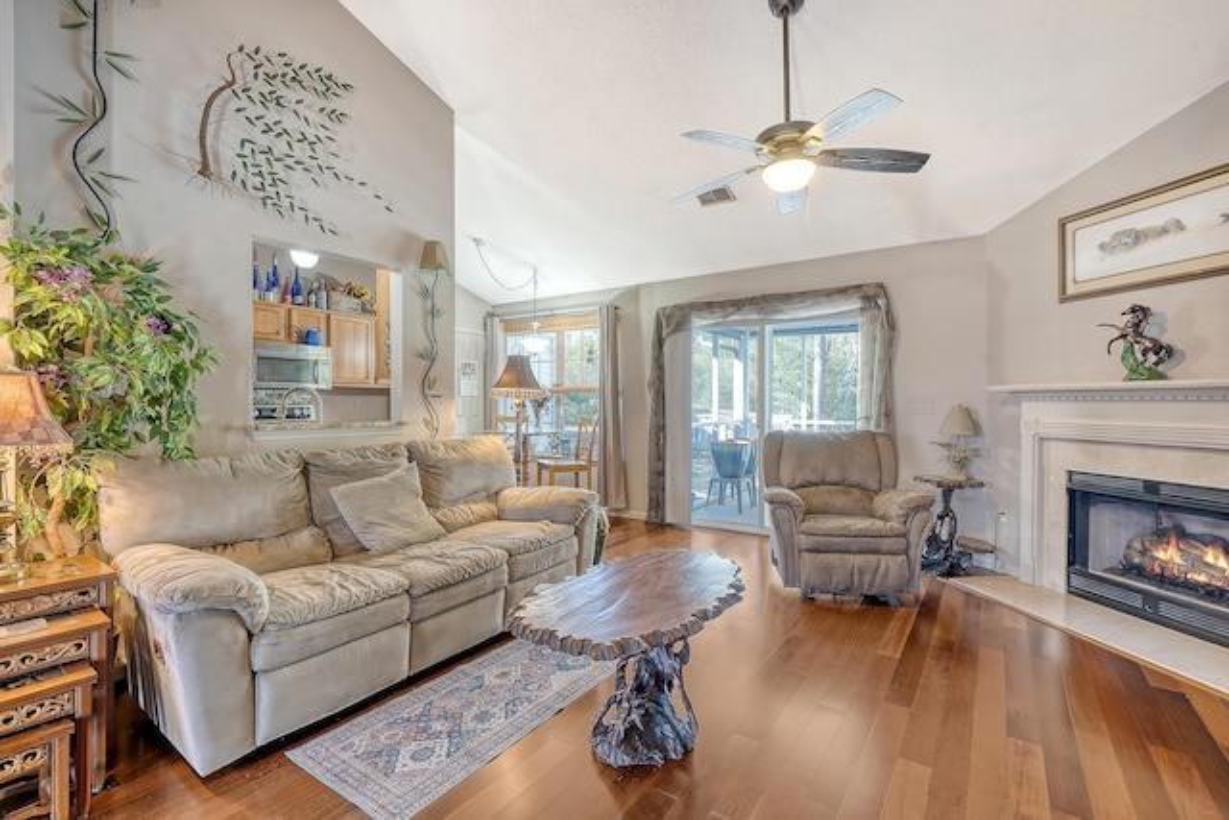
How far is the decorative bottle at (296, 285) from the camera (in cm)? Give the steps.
Edges: (295, 266), (298, 305)
Physical size ≈ 32.0 cm
Size in the image = √((298 - 295)² + (305 - 266)²) = 39 px
Focal length ≈ 560 px
Distance = focal length × physical size / size in the image = 560 × 32.0 / 39 = 459.5 cm
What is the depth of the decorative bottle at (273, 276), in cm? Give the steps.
Edges: (274, 256), (274, 301)
Physical size ≈ 35.8 cm
Size in the image = 301 - 256 = 45 px
Distance = focal length × physical size / size in the image = 560 × 35.8 / 45 = 445.5 cm
